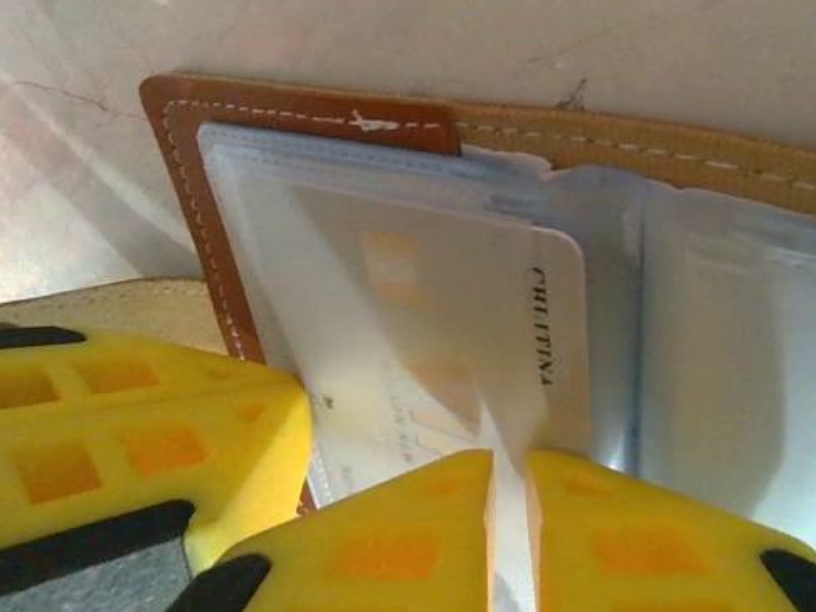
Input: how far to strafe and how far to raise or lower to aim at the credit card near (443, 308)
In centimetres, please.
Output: Left by 0.9 cm / up by 2.7 cm.
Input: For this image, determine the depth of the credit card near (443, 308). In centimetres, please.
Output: 8.4 cm.
